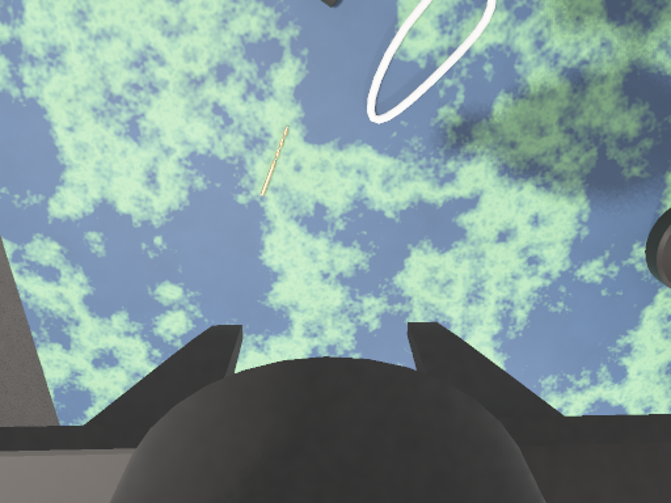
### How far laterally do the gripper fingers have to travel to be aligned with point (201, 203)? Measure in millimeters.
106 millimeters left.

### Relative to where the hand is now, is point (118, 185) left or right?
Left.

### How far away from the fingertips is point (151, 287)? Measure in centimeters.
37.6 centimeters.

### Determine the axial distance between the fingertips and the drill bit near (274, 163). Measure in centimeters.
31.2 centimeters.

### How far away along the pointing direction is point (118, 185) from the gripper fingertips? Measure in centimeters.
31.5 centimeters.

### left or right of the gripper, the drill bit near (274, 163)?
Left.

